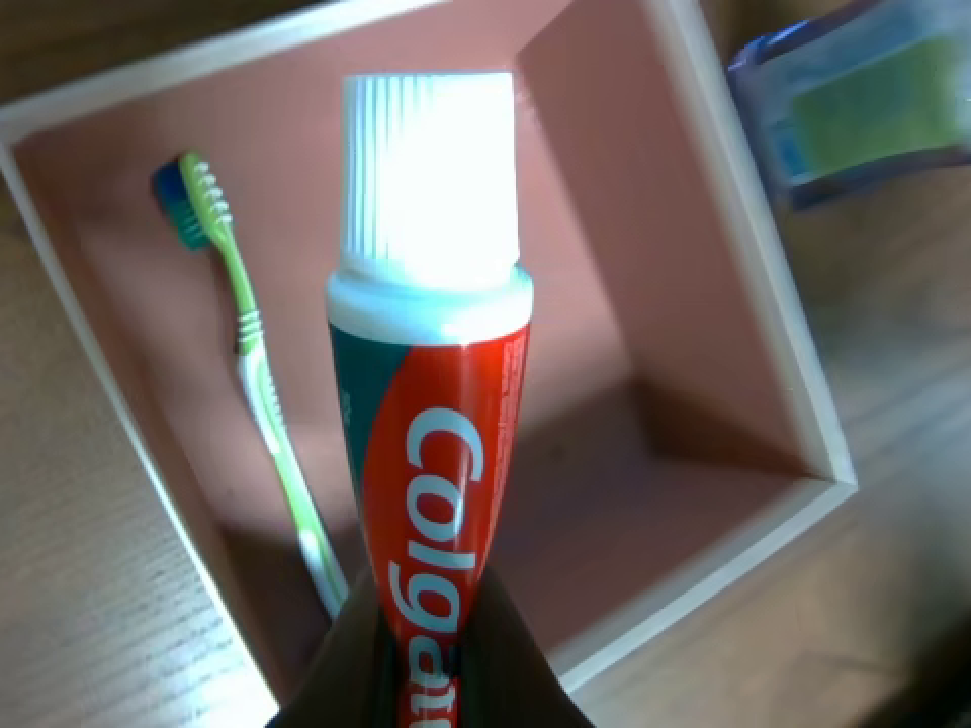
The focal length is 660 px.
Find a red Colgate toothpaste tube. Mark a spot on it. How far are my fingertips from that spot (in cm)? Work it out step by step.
Where the fingertips would meet: at (404, 597), depth: about 9.5 cm
Red Colgate toothpaste tube: at (429, 284), depth: about 6.2 cm
Ahead = object depth - fingertip depth = 6.2 - 9.5 = -3.3 cm
Right of the fingertips: about 0.3 cm
Down from the fingertips: about -4.1 cm
Total distance = sqrt(ahead^2 + right^2 + down^2) = sqrt((-3.3)^2 + 0.3^2 + (-4.1)^2) = 5.3 cm
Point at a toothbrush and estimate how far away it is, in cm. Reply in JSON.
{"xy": [187, 189], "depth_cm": 21.4}
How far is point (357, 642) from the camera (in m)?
0.074
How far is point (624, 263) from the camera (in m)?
0.267
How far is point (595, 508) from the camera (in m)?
0.286
